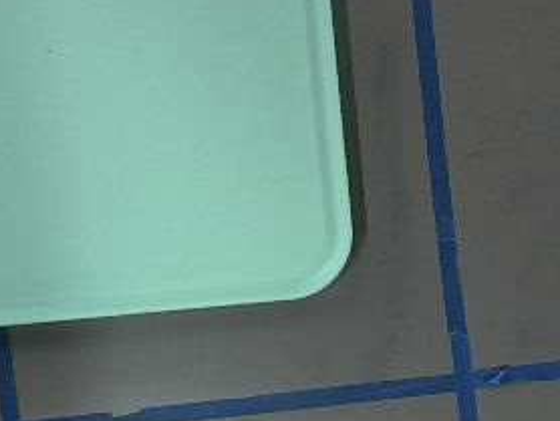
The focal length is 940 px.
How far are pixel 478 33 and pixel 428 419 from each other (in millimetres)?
208

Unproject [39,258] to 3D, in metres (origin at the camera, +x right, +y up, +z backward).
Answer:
(-0.127, -0.027, -0.521)

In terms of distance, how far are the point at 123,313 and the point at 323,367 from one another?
0.110m

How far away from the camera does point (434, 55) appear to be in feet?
1.638

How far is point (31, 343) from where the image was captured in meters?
0.521

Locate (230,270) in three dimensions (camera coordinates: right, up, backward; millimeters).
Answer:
(-26, -33, -507)

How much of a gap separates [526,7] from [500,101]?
0.051 meters

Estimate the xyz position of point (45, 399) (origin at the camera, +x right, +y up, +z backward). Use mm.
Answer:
(-126, -103, -519)

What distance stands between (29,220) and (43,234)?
0.42 inches

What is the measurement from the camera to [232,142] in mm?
510

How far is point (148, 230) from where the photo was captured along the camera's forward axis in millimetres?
514

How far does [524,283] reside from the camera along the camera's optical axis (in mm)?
487

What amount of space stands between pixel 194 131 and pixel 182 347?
11.5cm

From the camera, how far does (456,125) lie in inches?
19.53

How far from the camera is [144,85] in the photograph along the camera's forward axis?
1.698ft

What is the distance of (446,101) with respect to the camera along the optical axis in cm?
49.7

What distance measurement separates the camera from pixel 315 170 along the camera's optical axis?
0.503 metres

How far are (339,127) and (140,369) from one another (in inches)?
6.62
